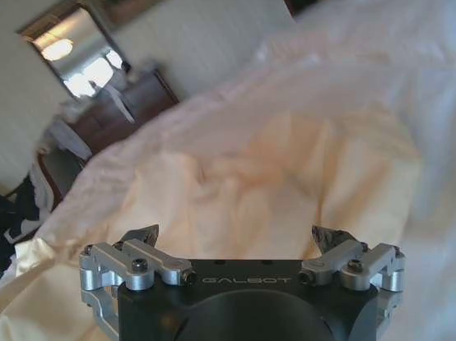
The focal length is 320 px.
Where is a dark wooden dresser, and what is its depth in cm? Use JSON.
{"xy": [102, 126], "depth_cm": 312.4}
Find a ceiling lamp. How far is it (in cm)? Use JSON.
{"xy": [60, 48], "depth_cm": 328.5}
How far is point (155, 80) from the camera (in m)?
3.08
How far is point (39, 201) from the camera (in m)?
3.04
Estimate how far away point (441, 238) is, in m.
0.24
